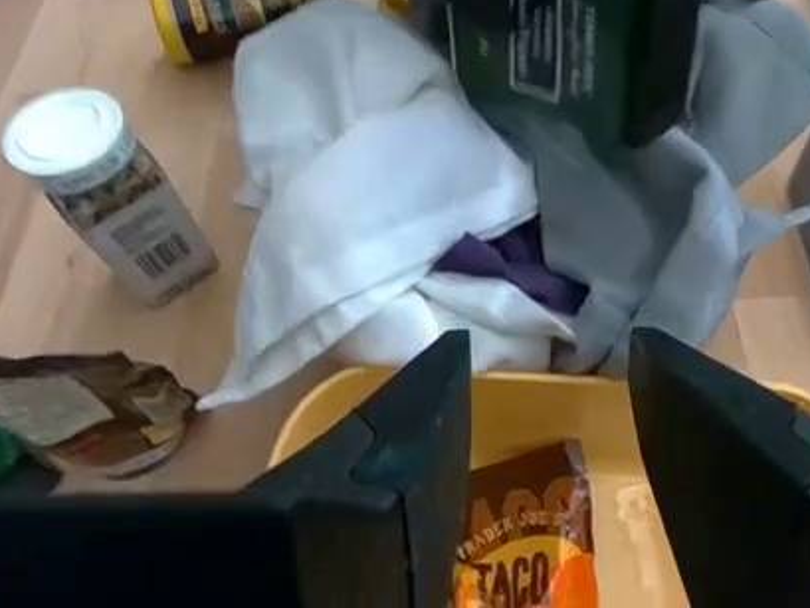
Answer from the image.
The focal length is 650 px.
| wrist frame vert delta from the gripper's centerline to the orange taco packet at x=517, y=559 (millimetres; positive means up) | -146 |
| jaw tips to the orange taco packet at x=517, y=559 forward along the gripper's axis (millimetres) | 97 |
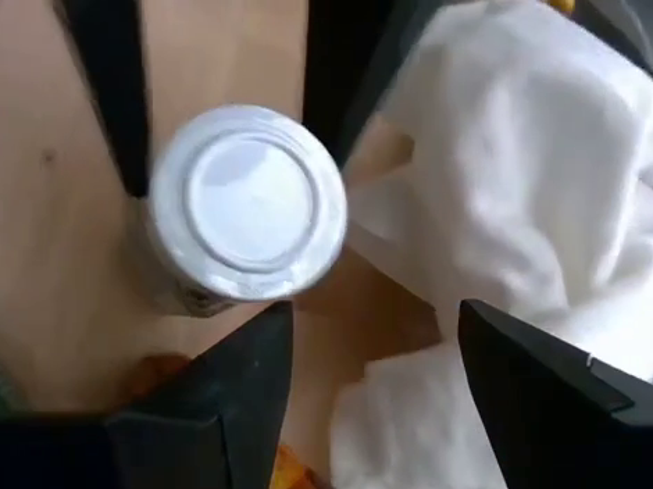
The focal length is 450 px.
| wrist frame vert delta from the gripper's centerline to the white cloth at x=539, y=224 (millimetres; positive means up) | 16 |
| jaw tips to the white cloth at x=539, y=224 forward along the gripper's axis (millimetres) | 31 |
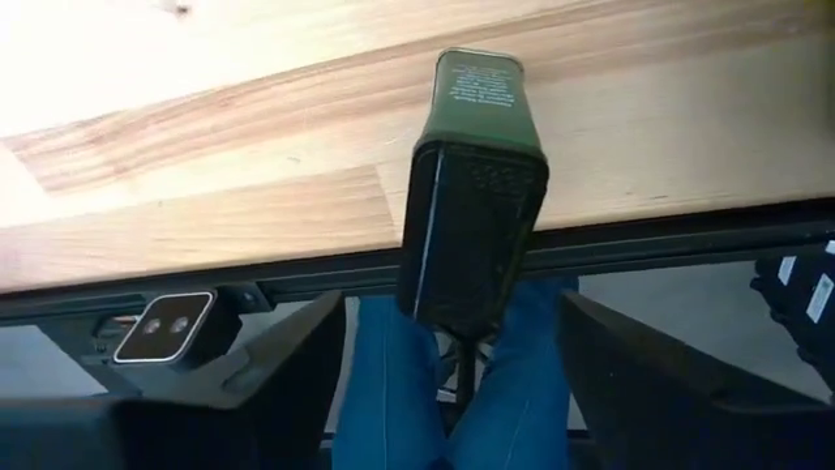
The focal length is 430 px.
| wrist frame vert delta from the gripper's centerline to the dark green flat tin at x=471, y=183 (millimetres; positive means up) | 33 |
